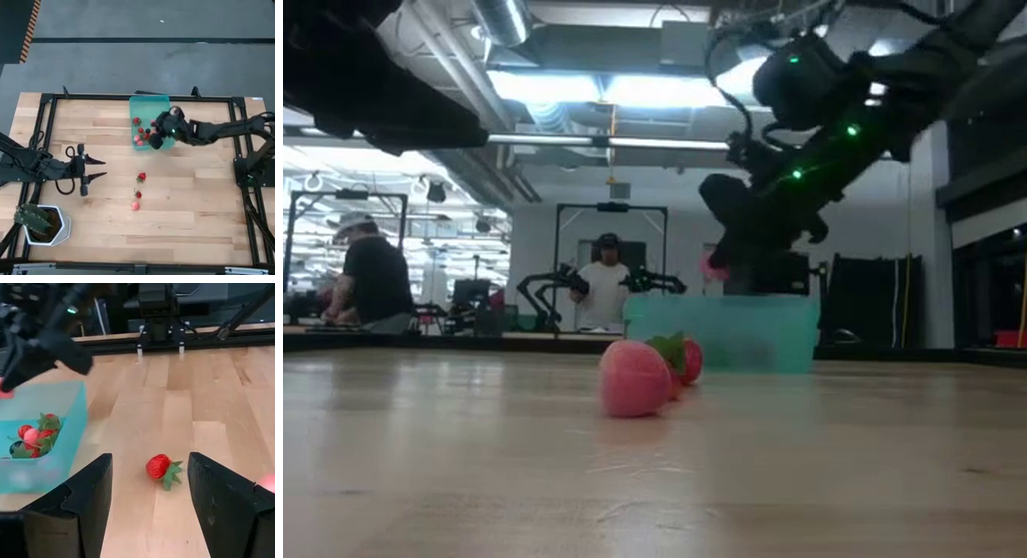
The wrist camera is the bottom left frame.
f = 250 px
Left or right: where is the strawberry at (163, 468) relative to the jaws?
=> right
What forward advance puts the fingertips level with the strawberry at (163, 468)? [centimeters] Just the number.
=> 16.2
